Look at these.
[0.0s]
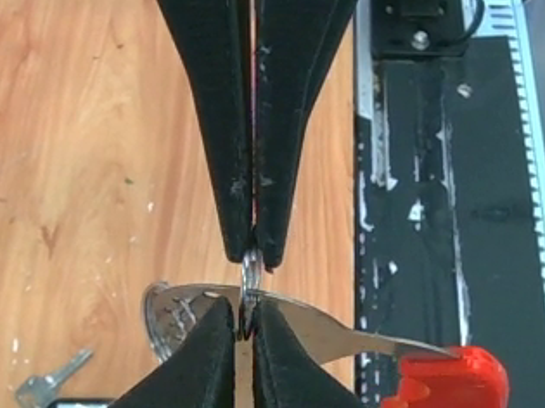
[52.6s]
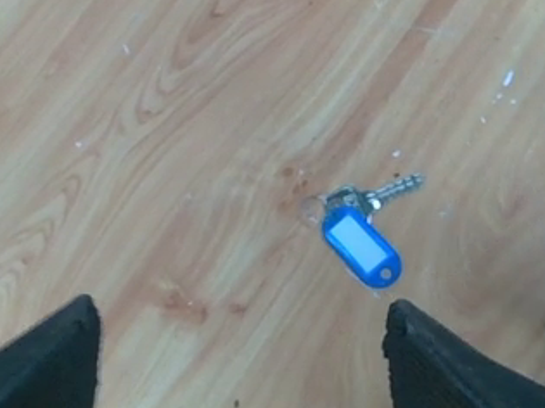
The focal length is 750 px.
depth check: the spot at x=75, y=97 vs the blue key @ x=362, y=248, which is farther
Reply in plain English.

The spot at x=75, y=97 is farther.

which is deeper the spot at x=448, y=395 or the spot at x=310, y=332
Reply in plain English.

The spot at x=310, y=332 is deeper.

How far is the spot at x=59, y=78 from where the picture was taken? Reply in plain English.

The spot at x=59, y=78 sits about 45.2 centimetres away.

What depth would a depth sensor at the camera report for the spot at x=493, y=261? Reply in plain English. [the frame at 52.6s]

The depth is 37.2 centimetres.

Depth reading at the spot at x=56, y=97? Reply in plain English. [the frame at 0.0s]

Around 54.6 centimetres.

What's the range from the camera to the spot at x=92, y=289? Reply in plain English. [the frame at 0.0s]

I'd estimate 47.8 centimetres.

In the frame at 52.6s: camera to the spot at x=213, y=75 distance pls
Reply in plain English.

Somewhere near 43.1 centimetres.

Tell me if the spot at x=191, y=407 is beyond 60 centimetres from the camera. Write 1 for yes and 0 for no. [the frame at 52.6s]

0

